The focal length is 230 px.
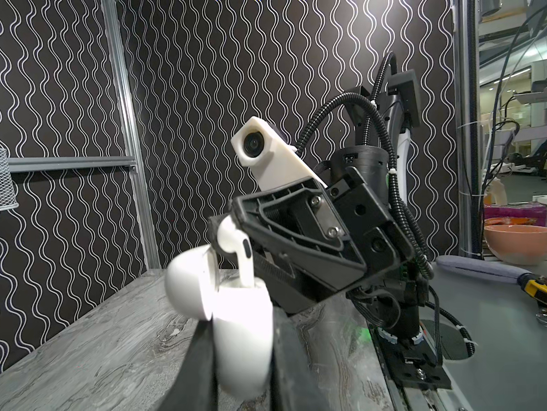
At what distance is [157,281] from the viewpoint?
747 mm

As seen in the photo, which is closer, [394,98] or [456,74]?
[394,98]

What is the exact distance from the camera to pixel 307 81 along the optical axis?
662mm

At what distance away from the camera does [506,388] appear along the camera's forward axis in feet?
1.19

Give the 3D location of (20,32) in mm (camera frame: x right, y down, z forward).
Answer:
(-643, -408, 485)

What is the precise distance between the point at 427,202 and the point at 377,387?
0.49 metres

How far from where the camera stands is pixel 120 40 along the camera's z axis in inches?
29.39

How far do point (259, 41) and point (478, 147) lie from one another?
0.63 metres

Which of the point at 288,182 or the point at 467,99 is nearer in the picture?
the point at 288,182

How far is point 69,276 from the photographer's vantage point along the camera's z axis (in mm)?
585

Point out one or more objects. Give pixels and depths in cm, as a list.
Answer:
- white charging case (244, 320): 7.4 cm
- earbud (239, 246): 9.4 cm

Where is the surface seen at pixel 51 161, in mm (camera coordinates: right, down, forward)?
(-574, -105, 521)

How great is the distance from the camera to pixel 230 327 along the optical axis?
7.3 centimetres

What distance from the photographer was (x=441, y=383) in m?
0.36

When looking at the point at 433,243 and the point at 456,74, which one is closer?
the point at 456,74

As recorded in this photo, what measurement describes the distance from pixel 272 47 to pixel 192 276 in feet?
2.42

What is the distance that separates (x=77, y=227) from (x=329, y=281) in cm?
77.7

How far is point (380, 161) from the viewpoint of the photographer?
9.12 inches
